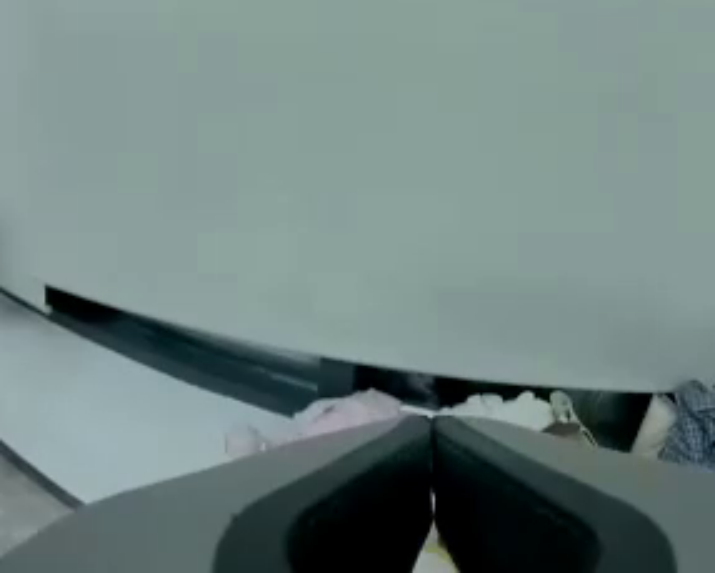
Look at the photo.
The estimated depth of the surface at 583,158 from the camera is 52 centimeters.
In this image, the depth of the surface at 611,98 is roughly 47 centimeters.
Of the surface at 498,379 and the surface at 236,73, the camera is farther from the surface at 498,379.
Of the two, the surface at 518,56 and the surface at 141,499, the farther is the surface at 518,56.
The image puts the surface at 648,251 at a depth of 55 centimeters.
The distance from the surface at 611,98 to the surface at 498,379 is 56 centimeters.
